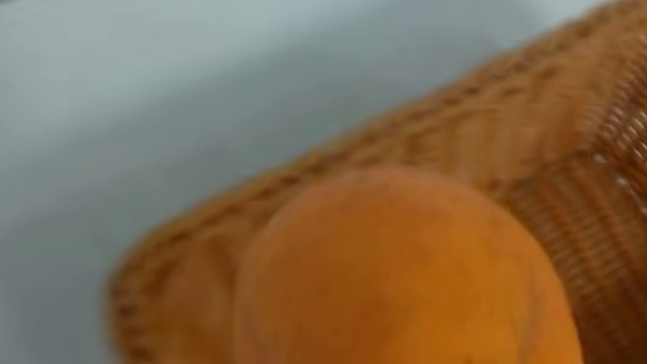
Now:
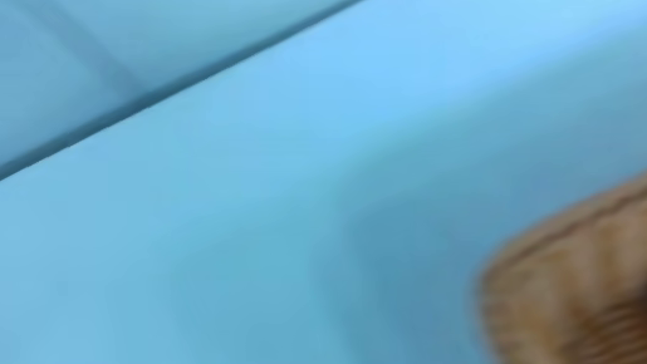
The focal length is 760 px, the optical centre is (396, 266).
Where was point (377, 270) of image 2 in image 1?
[40, 290]
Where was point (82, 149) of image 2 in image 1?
out of view
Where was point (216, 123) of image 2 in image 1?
out of view
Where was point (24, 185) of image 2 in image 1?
out of view
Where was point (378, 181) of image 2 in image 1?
[40, 188]
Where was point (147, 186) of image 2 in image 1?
out of view
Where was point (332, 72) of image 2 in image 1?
out of view
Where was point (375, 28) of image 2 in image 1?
[32, 19]
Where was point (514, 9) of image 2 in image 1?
[193, 6]
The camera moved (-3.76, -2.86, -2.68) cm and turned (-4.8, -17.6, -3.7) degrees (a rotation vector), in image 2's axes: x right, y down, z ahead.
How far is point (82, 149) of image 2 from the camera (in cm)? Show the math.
Same point in image 1: out of view, so can't triangulate
Depth by eye ≈ 43.7 cm
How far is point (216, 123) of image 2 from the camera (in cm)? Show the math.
Same point in image 1: out of view, so can't triangulate
Depth by eye ≈ 43.2 cm
